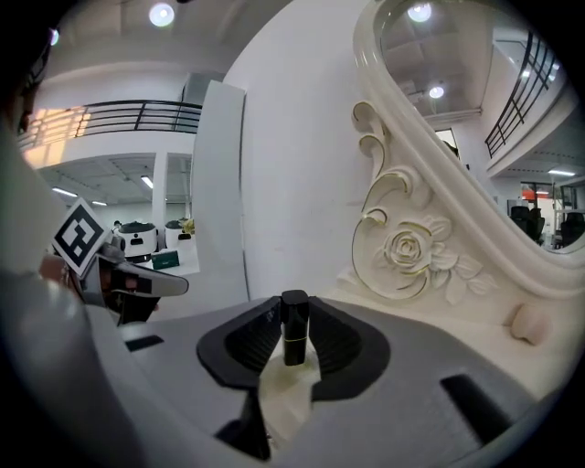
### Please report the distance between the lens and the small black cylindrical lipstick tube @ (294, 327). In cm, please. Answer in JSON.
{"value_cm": 9.8}

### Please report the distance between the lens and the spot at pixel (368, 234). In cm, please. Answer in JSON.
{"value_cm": 19.1}

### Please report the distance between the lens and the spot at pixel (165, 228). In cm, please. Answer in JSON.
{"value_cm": 144.6}

